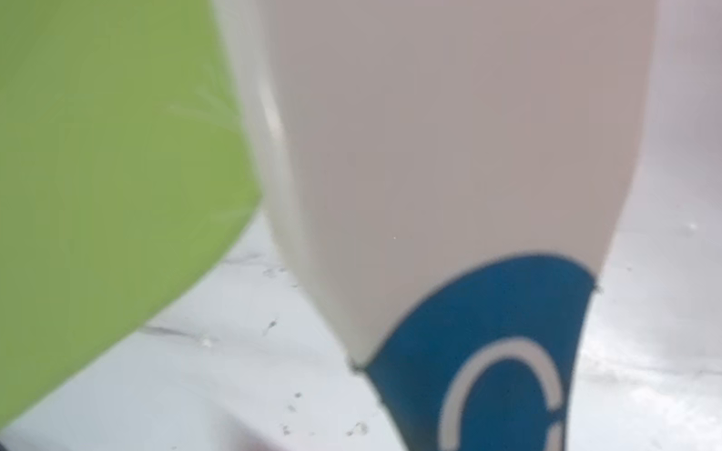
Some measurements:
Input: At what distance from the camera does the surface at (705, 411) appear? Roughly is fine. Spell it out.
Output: fourteen centimetres
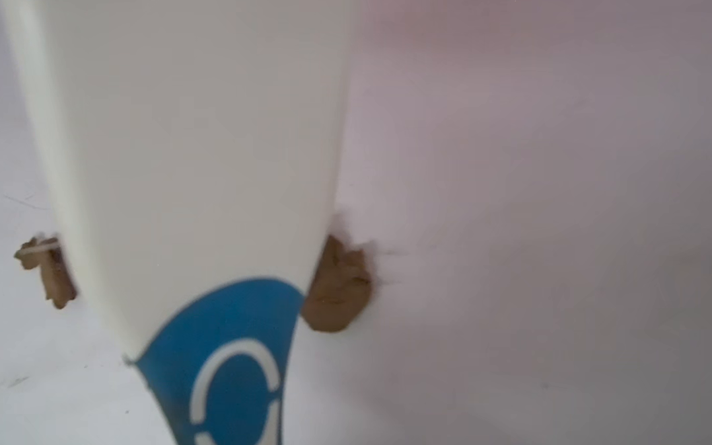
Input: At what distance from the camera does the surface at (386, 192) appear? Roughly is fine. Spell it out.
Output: thirteen centimetres
